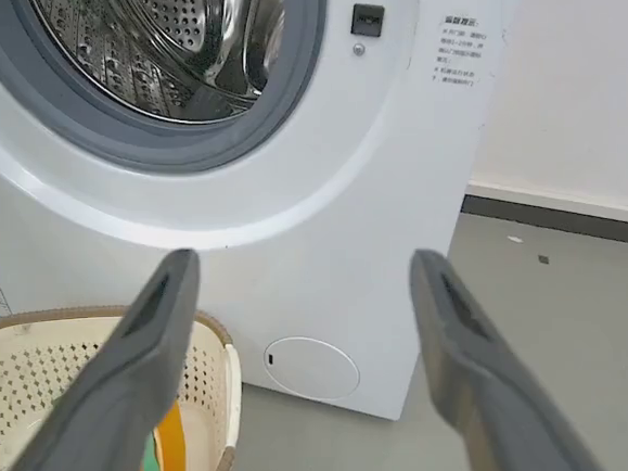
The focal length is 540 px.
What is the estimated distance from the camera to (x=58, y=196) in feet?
1.851

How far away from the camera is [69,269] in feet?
2.020

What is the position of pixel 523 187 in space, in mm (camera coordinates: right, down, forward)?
(379, -88, 979)

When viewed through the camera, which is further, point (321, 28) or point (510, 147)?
point (510, 147)

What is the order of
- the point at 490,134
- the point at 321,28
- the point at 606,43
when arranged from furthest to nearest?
the point at 490,134, the point at 606,43, the point at 321,28

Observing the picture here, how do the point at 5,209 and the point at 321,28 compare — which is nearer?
the point at 321,28

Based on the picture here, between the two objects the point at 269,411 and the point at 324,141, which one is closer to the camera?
the point at 324,141

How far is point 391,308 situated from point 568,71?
55.8 cm

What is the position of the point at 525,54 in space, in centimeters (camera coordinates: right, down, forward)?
(33.1, -28.5, 84.4)

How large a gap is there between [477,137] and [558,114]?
57.2cm

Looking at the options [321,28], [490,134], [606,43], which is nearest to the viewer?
[321,28]

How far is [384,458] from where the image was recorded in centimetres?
64.0

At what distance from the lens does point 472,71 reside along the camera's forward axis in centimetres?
37.6

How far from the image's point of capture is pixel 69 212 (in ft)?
1.851

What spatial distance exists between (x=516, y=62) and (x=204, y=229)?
592mm

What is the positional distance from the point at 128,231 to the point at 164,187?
0.242ft

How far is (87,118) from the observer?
1.705ft

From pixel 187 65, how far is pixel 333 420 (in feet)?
1.903

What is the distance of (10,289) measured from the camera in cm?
66.8

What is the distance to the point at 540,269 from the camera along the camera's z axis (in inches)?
36.83

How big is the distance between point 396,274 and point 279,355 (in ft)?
0.633

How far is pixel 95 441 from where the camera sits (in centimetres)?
6.7

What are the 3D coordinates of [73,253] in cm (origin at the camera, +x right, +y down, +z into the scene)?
(-27.6, 2.0, 59.5)
